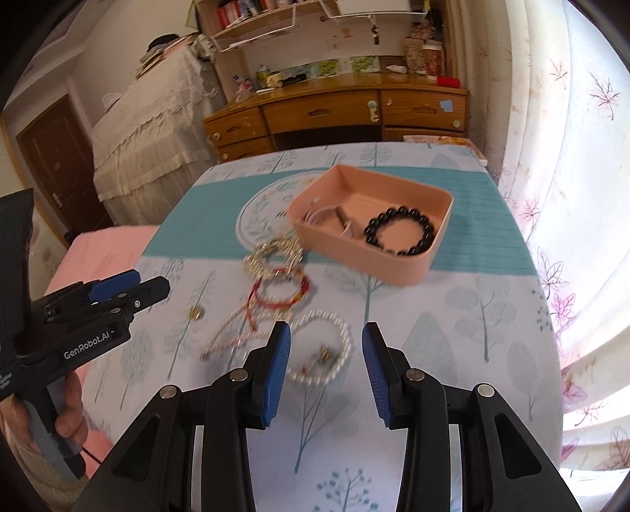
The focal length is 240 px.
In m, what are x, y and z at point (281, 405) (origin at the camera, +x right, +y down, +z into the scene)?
(-0.039, 0.121, 0.191)

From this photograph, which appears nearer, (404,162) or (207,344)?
(207,344)

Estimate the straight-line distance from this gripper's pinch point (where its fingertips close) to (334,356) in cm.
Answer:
9.3

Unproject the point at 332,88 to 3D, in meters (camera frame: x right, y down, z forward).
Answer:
(0.031, -0.685, 0.720)

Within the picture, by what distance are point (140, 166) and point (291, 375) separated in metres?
1.612

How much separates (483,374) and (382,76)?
120.7 centimetres

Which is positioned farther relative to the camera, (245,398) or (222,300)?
(222,300)

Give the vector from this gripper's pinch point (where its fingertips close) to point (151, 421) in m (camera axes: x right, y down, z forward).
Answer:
(-0.053, 0.009, -0.081)

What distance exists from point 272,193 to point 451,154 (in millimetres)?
357

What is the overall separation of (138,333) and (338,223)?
33.8 centimetres

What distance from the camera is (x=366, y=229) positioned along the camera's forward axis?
285mm

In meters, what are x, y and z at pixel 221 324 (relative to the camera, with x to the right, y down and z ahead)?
(-0.119, 0.062, 0.257)

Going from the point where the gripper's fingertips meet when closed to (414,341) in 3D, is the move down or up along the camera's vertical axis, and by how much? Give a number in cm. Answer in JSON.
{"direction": "down", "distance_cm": 2.8}

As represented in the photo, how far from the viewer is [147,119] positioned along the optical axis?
0.917 m

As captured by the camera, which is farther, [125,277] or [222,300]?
[222,300]

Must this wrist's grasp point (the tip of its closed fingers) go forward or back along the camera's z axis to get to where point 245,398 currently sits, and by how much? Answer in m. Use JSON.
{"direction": "back", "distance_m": 0.064}

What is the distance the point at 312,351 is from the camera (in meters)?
0.219

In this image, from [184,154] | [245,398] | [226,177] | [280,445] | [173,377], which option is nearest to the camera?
[245,398]

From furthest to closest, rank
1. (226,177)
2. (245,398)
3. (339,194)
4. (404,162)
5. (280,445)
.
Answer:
1. (226,177)
2. (404,162)
3. (339,194)
4. (280,445)
5. (245,398)

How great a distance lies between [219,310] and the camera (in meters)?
0.271

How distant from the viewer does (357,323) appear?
228 mm

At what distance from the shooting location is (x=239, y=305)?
0.269 meters

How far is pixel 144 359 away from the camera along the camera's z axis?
244 mm

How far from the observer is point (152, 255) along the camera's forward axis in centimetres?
38.2

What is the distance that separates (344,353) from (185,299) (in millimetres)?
229

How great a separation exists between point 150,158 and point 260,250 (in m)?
1.348

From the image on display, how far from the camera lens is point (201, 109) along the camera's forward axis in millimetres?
980
